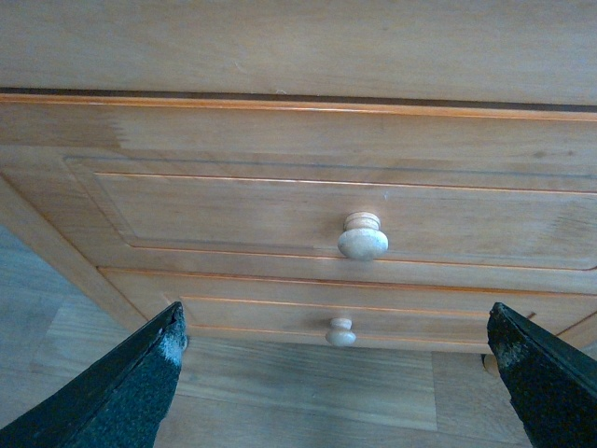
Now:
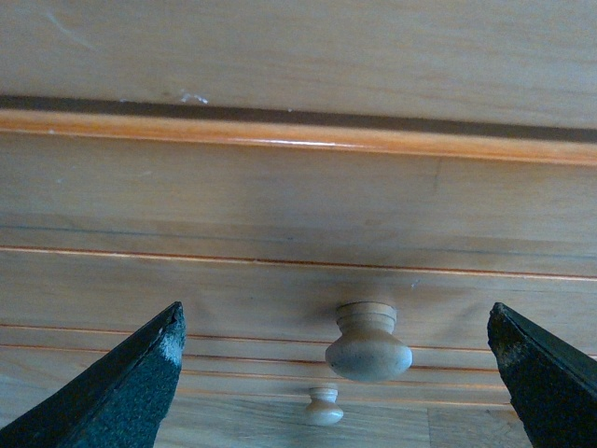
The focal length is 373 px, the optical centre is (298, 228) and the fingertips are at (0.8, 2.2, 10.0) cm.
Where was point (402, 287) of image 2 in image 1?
[380, 198]
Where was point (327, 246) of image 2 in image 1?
[336, 168]
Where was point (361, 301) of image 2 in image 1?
[357, 212]
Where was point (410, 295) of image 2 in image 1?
[386, 205]
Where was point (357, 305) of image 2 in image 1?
[355, 213]
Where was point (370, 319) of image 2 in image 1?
[363, 221]
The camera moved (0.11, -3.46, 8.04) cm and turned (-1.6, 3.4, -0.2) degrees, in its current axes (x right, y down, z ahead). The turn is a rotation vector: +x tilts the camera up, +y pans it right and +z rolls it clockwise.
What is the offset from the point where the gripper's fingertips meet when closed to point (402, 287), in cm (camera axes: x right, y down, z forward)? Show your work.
Match in image 1: (380, 198)
Lens distortion: small
Without the rotation = (380, 198) rotated by (1.6, -3.4, 0.2) degrees = (357, 188)
Parallax in y = 188 - 287 = -99 px
Pixels from centre = 188 - 228 = -40 px
Depth = (focal length * move down - pixels from centre * move ahead) / parallax = (373 * (-3.46) - (-40) * 8.04) / (-99) = (-1290.58 - (-321.6)) / (-99) = -968.98 / (-99) = 9.8 cm
Right of the camera = (x - centre x) * depth / focal length = (402 - 298) * 9.8 / 373 = 2.7 cm
Down from the camera = (y - centre y) * depth / focal length = (287 - 228) * 9.8 / 373 = 1.6 cm
From the fingertips = (right, down, depth) - fingertips = (2.7, 1.6, 9.8) - (0.8, 2.2, 10.0) = (1.9, -0.6, -0.2) cm
Between the fingers? yes
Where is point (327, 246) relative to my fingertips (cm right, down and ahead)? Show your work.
Match in image 1: (336, 168)
Lens distortion: small
Without the rotation = (336, 168) rotated by (1.6, -3.4, 0.2) degrees = (314, 158)
Parallax in y = 158 - 246 = -88 px
Pixels from centre = 158 - 228 = -70 px
Depth = (focal length * move down - pixels from centre * move ahead) / parallax = (373 * (-3.46) - (-70) * 8.04) / (-88) = (-1290.58 - (-562.8)) / (-88) = -727.78 / (-88) = 8.3 cm
Right of the camera = (x - centre x) * depth / focal length = (327 - 298) * 8.3 / 373 = 0.6 cm
Down from the camera = (y - centre y) * depth / focal length = (246 - 228) * 8.3 / 373 = 0.4 cm
From the fingertips = (right, down, depth) - fingertips = (0.6, 0.4, 8.3) - (0.8, 2.2, 10.0) = (-0.2, -1.8, -1.7) cm
Between the fingers? no
